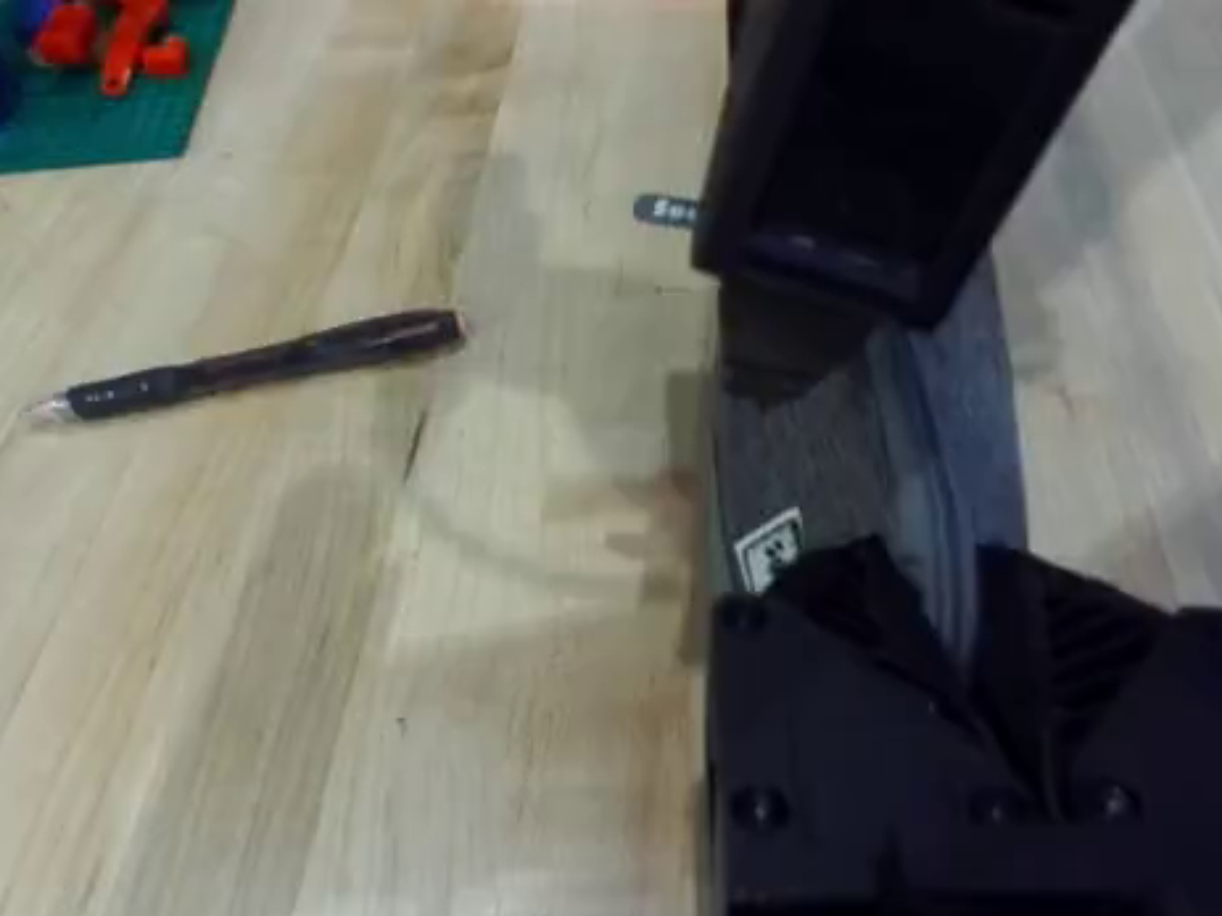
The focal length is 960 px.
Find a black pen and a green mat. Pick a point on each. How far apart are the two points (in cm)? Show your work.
Black pen: at (249, 368), depth ≈ 32.3 cm
Green mat: at (35, 77), depth ≈ 43.1 cm
Gap across the image ≈ 20.4 cm
Depth gap = 43.1 - 32.3 = 10.8 cm
Distance = √(gap across the image² + depth gap²) = √(20.4² + 10.8²) = 23.1 cm
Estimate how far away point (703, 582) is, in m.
0.276
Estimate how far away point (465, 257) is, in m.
0.362
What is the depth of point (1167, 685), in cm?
12.7
